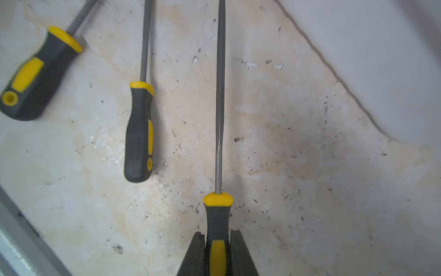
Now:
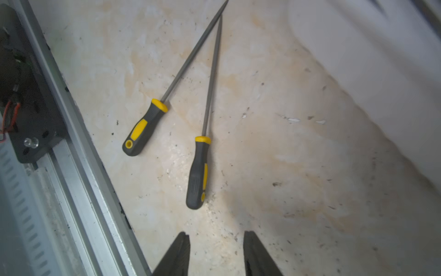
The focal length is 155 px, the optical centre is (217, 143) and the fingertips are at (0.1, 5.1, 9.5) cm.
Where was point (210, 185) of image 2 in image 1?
[158, 150]
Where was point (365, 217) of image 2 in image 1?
[321, 160]
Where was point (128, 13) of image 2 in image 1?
out of view
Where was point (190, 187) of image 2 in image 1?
[128, 153]
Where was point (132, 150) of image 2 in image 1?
[19, 108]
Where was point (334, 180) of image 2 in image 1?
[294, 128]
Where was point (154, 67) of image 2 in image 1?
out of view
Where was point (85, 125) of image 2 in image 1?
out of view
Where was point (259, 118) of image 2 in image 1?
[214, 62]
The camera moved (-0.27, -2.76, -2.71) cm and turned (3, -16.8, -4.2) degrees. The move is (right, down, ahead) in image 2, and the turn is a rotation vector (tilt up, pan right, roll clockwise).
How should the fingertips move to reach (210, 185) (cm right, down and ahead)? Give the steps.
In image 1: (158, 150)
Lens distortion: small, but non-square pixels can throw off triangulation
Estimated depth ≈ 14.8 cm
Right of the camera ≈ -0.7 cm
Down from the camera ≈ 3.7 cm
Offset = (right, down, depth) - fingertips = (-0.7, 3.7, 14.8) - (0.1, 5.1, 9.5) = (-0.8, -1.4, 5.3) cm
Would the fingertips close on that exact spot? no
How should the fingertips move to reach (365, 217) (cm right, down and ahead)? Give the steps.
In image 1: (321, 160)
Lens distortion: small
With the camera's turn undone = (321, 160) rotated by (-3, 16.8, 4.2) degrees = (405, 187)
Parallax in x = 405 - 365 = 40 px
Pixels from centre = 405 - 217 = 188 px
Depth = (focal length × move right - pixels from centre × move ahead) / parallax = (155 × (-0.27) - 188 × (-2.71)) / 40 = (-41.85 - (-509.48)) / 40 = 467.63 / 40 = 11.7 cm
Right of the camera ≈ 11.2 cm
Down from the camera ≈ 5.2 cm
Offset = (right, down, depth) - fingertips = (11.2, 5.2, 11.7) - (0.1, 5.1, 9.5) = (11.1, 0.1, 2.2) cm
Would the fingertips close on that exact spot? no
